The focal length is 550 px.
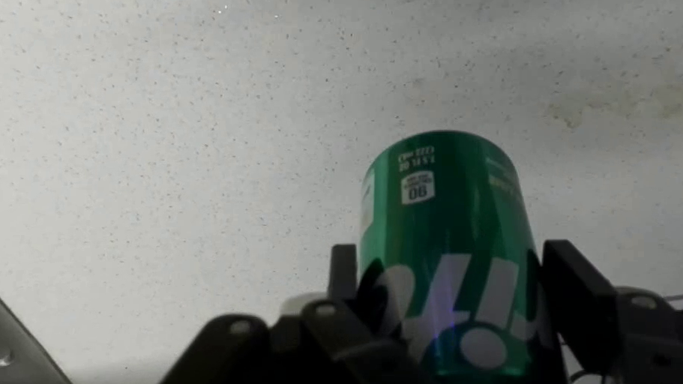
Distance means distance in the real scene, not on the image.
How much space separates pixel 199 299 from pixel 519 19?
1.549 feet

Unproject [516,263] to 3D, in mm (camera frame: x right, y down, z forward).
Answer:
(47, 19, 145)

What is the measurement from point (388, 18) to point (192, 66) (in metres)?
0.18

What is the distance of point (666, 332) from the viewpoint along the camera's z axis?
0.369 feet

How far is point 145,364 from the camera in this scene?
29.55 inches

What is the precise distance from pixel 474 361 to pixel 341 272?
0.137 ft

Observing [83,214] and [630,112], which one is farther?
[83,214]

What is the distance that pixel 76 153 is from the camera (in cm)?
55.5

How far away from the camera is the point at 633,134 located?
517 millimetres

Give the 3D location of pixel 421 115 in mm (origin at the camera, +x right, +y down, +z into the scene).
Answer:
(75, -70, 514)

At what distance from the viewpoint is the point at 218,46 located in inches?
19.09

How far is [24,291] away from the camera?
2.205 feet

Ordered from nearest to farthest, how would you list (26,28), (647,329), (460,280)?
(647,329), (460,280), (26,28)

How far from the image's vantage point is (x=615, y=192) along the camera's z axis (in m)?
0.56

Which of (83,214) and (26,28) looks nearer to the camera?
(26,28)

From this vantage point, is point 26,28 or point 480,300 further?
point 26,28

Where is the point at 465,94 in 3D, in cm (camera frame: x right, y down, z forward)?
(11.3, -8.8, 50.1)

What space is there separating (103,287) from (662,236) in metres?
0.64

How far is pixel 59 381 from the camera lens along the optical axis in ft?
2.54

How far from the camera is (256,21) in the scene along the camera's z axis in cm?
47.0

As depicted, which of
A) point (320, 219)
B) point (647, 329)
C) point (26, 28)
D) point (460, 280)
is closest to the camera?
point (647, 329)

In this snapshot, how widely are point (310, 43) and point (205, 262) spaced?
0.29m

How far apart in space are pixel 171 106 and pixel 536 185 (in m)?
0.36
